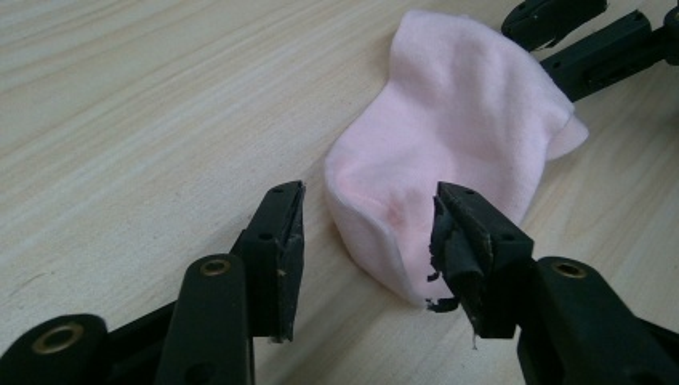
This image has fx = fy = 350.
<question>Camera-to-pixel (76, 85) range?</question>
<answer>135 millimetres.</answer>
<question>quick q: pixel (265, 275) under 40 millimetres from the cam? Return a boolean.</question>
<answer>False</answer>
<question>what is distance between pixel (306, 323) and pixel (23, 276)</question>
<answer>87 millimetres.</answer>
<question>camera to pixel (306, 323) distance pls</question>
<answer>113 millimetres.</answer>
